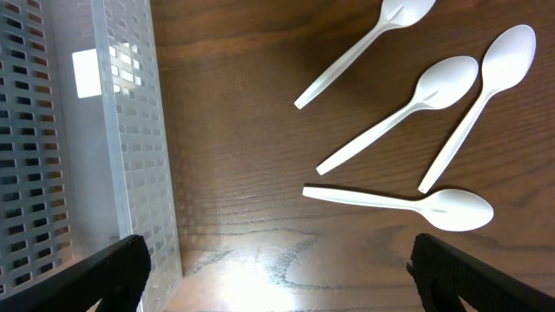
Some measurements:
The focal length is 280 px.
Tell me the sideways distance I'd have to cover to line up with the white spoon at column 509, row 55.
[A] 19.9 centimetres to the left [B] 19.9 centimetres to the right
[B]
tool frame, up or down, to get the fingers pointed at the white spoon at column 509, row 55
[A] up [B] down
[A]
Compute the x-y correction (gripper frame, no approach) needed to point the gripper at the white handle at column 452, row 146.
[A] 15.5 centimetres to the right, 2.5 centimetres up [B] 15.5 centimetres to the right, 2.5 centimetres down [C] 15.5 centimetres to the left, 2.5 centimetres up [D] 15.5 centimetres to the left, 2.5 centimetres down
[B]
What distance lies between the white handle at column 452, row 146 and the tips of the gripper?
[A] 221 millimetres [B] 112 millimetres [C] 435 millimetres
[A]
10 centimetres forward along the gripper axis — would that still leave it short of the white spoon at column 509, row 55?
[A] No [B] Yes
[B]
